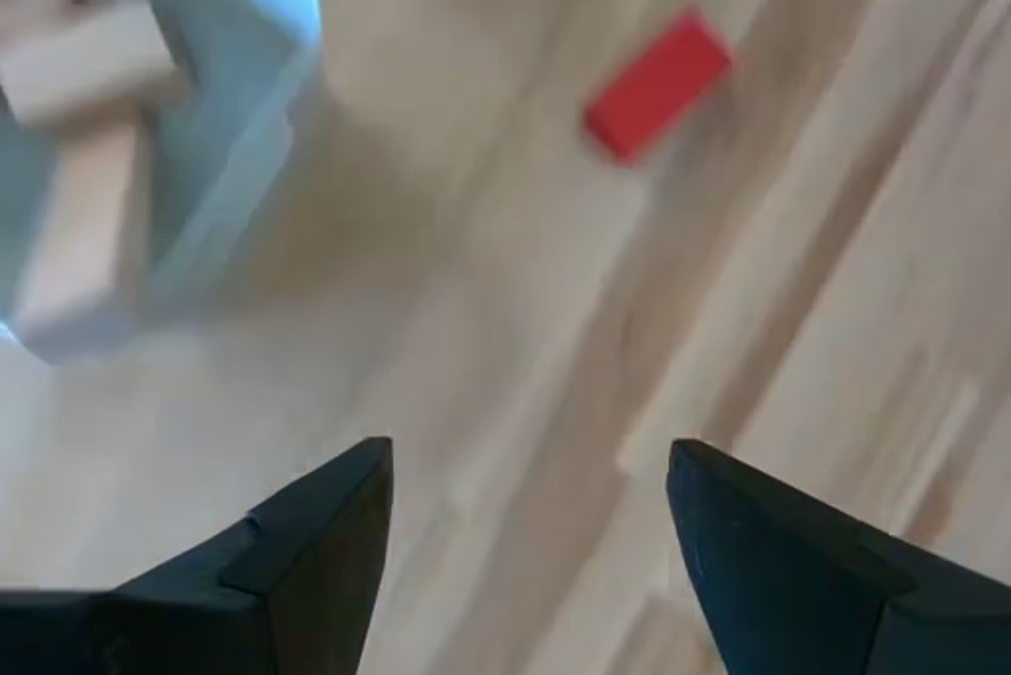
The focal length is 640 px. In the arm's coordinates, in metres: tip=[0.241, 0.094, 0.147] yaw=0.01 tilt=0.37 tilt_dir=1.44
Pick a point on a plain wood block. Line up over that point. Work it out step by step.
Plain wood block: at (93, 65)
Where the gripper would land: (488, 411)
Offset right in the image ≈ -0.149 m
Offset up in the image ≈ 0.130 m
Image right, in the arm's axes = (cos(yaw), sin(yaw)) = (cos(0.01), sin(0.01)) = (1.000, 0.010)
Image up, in the arm's axes = (-sin(yaw), cos(yaw)) = (-0.010, 1.000)
Move = offset right × image right + offset up × image up = -0.149 × (1.000, 0.010) + 0.130 × (-0.010, 1.000) = (-0.150, 0.129) m
Goal = tip + move = (0.241, 0.094) + (-0.150, 0.129) = (0.091, 0.223) m
Length of the move = √((-0.150)² + 0.129²) = 0.198 m
Lined up to begin with (within 0.02 m)? 0.198 ≥ 0.02, so no
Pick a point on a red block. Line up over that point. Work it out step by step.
Red block: at (679, 67)
Where the gripper would land: (488, 411)
Offset right in the image ≈ 0.079 m
Offset up in the image ≈ 0.143 m
Image right, in the arm's axes = (cos(yaw), sin(yaw)) = (cos(0.01), sin(0.01)) = (1.000, 0.010)
Image up, in the arm's axes = (-sin(yaw), cos(yaw)) = (-0.010, 1.000)
Move = offset right × image right + offset up × image up = 0.079 × (1.000, 0.010) + 0.143 × (-0.010, 1.000) = (0.078, 0.144) m
Goal = tip + move = (0.241, 0.094) + (0.078, 0.144) = (0.319, 0.238) m
Length of the move = √(0.078² + 0.144²) = 0.164 m
Lined up to begin with (within 0.02 m)? 0.164 ≥ 0.02, so no
